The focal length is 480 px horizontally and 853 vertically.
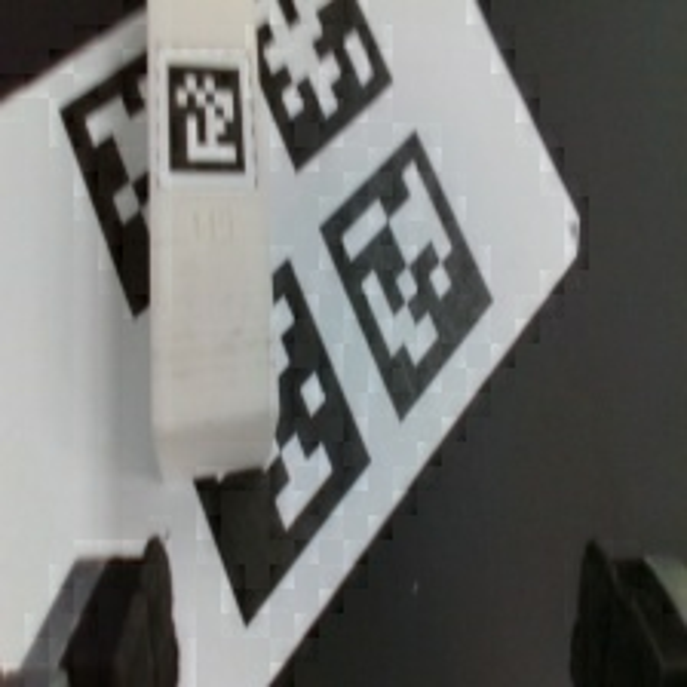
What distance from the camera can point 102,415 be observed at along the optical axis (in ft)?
0.46

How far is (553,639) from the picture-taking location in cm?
16.1

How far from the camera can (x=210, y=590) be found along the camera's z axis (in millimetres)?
138

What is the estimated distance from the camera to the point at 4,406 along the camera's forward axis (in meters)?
0.14

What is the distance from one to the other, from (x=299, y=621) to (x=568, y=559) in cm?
9.5

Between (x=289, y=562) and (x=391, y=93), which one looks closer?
(x=289, y=562)

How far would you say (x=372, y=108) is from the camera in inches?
7.43

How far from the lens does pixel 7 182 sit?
149 millimetres

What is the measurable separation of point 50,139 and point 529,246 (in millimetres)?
172

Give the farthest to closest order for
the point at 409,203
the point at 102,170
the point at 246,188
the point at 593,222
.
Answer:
the point at 593,222 > the point at 409,203 > the point at 102,170 > the point at 246,188

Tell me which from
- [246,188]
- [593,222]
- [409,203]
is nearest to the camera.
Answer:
[246,188]

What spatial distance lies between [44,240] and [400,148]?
0.400ft

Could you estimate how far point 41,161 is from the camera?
153 millimetres

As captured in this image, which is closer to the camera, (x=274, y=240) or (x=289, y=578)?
(x=289, y=578)

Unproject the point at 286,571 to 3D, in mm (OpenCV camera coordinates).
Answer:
(-18, 39, 144)

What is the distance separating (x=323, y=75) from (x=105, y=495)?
11.2 cm

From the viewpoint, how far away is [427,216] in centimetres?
18.4

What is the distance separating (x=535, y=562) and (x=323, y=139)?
113 mm

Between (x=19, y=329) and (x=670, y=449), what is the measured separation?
227 mm

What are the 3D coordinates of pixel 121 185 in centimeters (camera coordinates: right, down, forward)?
(-7.4, -2.8, 15.8)

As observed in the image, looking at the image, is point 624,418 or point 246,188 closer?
point 246,188

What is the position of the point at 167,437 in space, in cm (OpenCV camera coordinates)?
(-4.4, 1.4, 11.8)

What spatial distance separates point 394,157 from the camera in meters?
0.19
